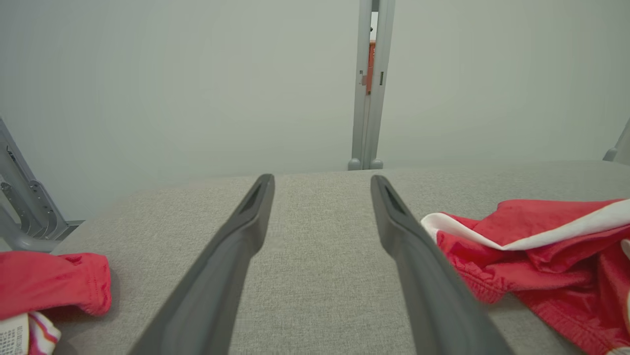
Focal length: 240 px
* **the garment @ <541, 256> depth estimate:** 7.7 inches
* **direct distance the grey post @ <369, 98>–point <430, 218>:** 19.2 inches
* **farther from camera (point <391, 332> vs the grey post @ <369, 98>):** The grey post @ <369, 98>
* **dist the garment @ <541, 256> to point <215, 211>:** 14.2 inches
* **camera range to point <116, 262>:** 10.4 inches
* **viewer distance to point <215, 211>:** 13.3 inches
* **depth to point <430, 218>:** 9.8 inches
